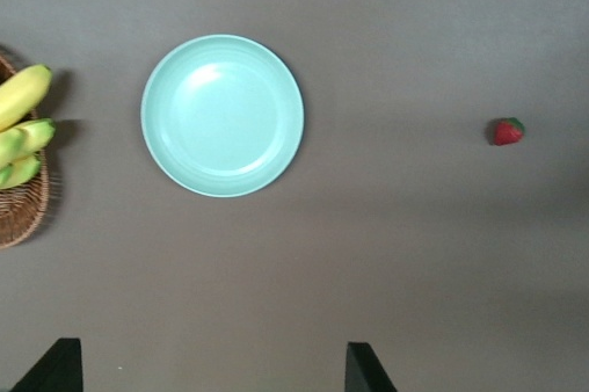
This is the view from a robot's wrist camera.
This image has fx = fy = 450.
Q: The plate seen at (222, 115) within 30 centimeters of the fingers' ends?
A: no
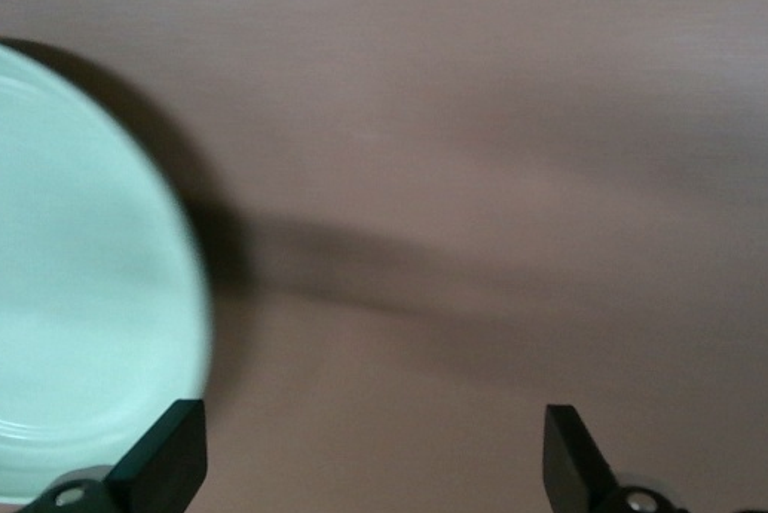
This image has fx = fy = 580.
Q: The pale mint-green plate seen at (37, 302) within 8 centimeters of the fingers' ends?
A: no
